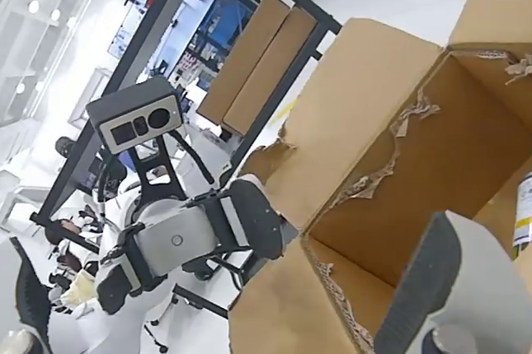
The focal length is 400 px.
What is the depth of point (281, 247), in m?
0.259
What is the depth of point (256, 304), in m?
0.405
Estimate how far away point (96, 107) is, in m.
0.285
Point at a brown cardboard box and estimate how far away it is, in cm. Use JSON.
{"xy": [271, 11], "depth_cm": 85.1}
